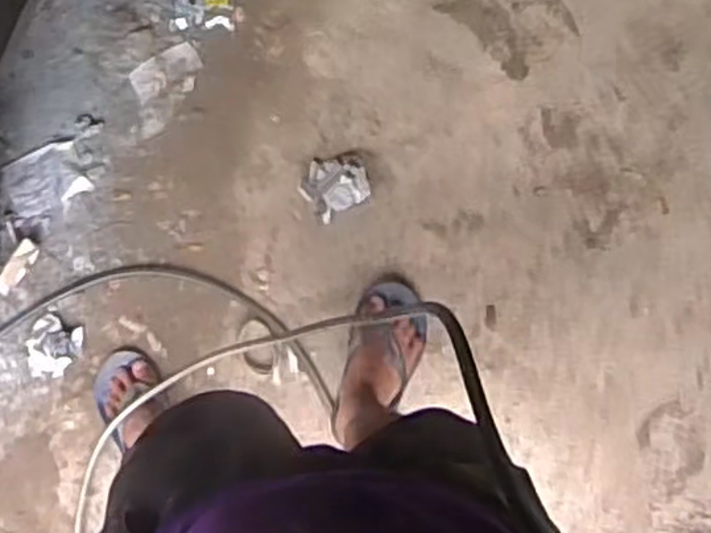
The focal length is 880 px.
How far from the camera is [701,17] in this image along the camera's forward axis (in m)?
1.518

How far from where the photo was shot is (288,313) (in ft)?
5.039

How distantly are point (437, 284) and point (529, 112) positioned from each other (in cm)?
32.1

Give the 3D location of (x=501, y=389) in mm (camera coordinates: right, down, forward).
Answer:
(241, 207, 1555)

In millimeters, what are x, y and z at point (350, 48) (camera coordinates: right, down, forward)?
(-11, -373, 1501)

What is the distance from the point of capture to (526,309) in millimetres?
1549

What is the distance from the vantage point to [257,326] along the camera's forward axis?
1.534 metres

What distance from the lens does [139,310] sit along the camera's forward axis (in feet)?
5.114

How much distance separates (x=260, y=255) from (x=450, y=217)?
331 mm

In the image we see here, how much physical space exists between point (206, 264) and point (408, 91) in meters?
0.459

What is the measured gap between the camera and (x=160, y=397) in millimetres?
1515

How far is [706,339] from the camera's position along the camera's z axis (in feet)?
5.078

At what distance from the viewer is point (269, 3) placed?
1509 millimetres

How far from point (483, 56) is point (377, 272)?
399mm

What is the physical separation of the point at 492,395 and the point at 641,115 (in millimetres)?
526

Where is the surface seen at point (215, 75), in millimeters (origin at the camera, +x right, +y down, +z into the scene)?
(-248, -338, 1531)

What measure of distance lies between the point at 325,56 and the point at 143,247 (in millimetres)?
470

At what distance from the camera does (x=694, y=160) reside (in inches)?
60.39
